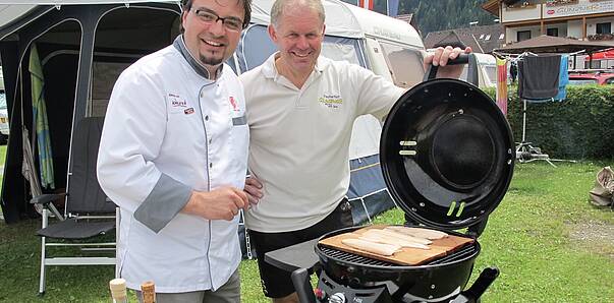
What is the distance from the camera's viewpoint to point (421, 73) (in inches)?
304

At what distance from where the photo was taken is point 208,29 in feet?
5.56

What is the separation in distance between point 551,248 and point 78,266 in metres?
4.10

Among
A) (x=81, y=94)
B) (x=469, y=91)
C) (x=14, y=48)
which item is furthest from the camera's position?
(x=14, y=48)

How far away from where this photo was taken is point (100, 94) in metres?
6.12

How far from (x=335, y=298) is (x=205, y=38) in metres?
0.86

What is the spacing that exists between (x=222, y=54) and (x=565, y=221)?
5.17 meters

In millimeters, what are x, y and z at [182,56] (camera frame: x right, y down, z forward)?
(-385, -295, 1743)

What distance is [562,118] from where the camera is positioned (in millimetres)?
9539

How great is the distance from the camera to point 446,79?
179 cm

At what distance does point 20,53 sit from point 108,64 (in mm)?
983

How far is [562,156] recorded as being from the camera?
384 inches

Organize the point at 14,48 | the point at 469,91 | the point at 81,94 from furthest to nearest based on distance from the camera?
the point at 14,48, the point at 81,94, the point at 469,91

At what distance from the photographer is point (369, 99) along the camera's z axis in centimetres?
230

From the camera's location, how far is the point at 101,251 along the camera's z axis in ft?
16.9

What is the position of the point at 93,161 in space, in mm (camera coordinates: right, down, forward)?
(-1842, 83, 4840)

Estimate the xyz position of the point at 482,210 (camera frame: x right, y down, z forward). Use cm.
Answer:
(56, 19, 178)

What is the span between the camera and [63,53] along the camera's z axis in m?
6.27

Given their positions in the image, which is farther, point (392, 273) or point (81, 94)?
point (81, 94)

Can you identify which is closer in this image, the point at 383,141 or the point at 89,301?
the point at 383,141

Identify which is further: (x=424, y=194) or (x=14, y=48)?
(x=14, y=48)

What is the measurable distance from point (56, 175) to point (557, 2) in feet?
125

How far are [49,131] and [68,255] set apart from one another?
5.80ft
